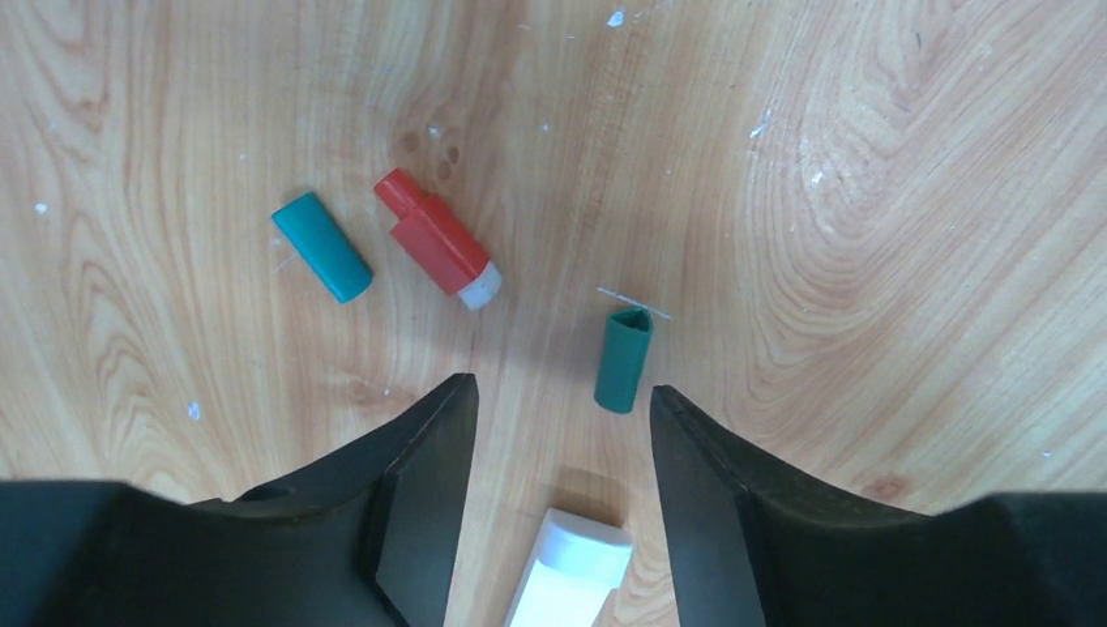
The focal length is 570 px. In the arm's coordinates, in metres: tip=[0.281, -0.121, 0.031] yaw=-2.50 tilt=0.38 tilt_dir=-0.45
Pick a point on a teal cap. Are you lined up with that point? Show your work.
Teal cap: pixel (306, 222)
Spot straight below the gripper: (575, 344)
Gap right in the image ≈ -0.073 m
Gap up in the image ≈ 0.036 m
Image right, in the arm's axes = (cos(yaw), sin(yaw)) = (cos(-2.50), sin(-2.50)) = (-0.801, -0.598)
Image up, in the arm's axes = (-sin(yaw), cos(yaw)) = (0.598, -0.801)
Move = gap right × image right + gap up × image up = -0.073 × (-0.801, -0.598) + 0.036 × (0.598, -0.801) = (0.080, 0.015) m
Goal = tip + move = (0.281, -0.121) + (0.080, 0.015) = (0.361, -0.106) m
Distance to move = √(0.080² + 0.015²) = 0.081 m
Lined up (within 0.02 m)? 0.081 ≥ 0.02, so no
